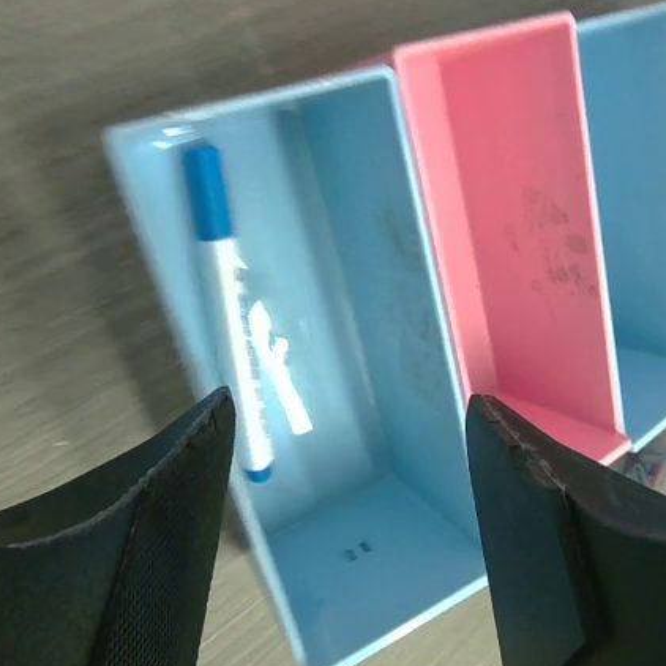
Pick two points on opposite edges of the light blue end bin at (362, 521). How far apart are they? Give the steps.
Real span ≈ 16.3 cm
Opposite edges: (246, 96), (373, 651)
Span in pixels = √((373 - 246)² + (651 - 96)²) = 569 px
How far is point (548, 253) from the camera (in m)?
0.248
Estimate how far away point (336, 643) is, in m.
0.190
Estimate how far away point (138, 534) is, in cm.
8.1
